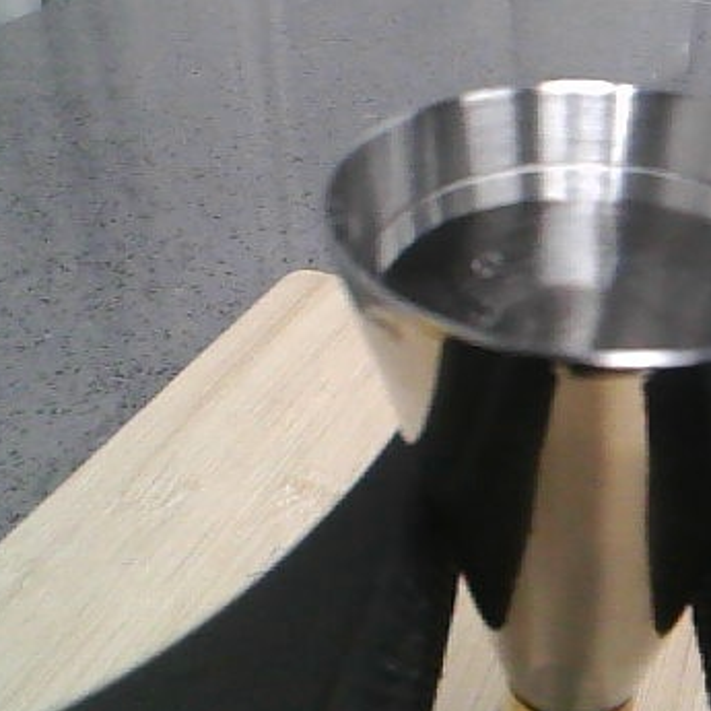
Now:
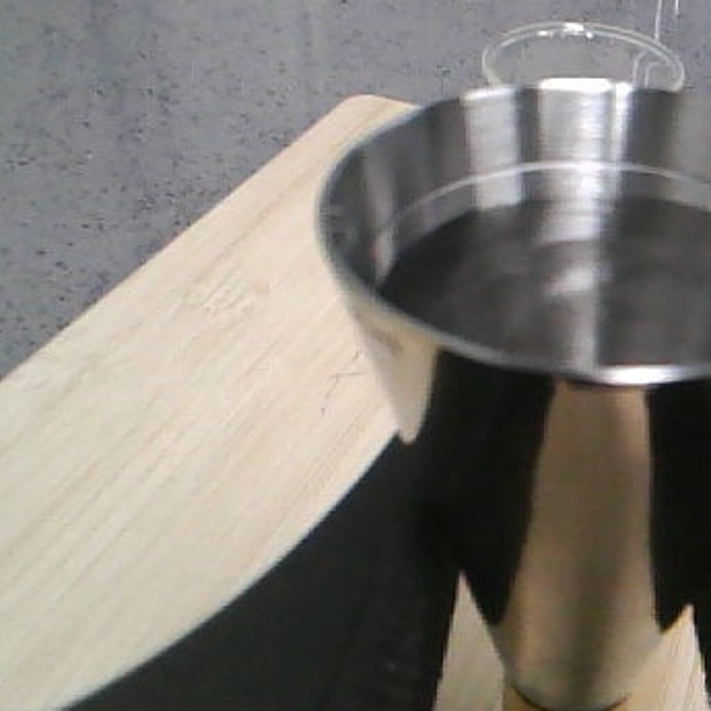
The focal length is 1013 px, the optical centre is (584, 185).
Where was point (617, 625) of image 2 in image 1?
moved
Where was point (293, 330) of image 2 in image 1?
[219, 527]
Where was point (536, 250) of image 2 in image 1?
moved
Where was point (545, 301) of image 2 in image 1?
moved
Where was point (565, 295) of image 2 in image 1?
moved
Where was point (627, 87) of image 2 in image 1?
moved
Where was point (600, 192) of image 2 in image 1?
moved
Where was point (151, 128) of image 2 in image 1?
[106, 304]
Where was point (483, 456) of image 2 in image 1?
on the gripper
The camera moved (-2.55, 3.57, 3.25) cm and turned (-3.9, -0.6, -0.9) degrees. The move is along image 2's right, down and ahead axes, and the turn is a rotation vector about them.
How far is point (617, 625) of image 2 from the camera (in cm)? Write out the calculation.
In image 1: it moved, so can't triangulate
Depth ≈ 8.9 cm
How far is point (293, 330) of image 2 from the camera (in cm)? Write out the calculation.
In image 1: (219, 527)
Lens distortion: small
Corrected for the turn = (219, 527) rotated by (3.9, 0.6, 0.9) degrees = (233, 445)
Parallax in y = 445 - 330 = 115 px
Pixels from centre = 445 - 185 = 260 px
Depth = (focal length * move down - pixels from centre * move ahead) / parallax = (1013 * 3.57 - 260 * 3.25) / 115 = (3616.41 - 845) / 115 = 2771.41 / 115 = 24.1 cm
